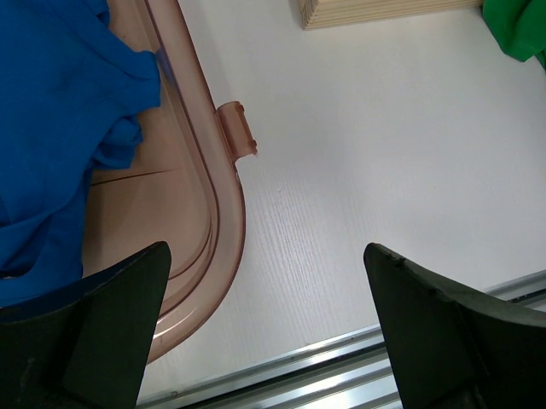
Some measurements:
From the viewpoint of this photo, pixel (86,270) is 0.303 meters away.
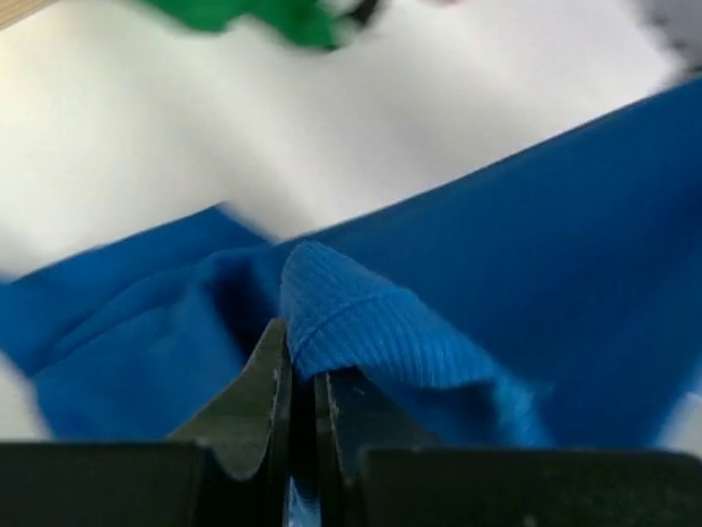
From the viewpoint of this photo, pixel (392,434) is 0.083 meters away.
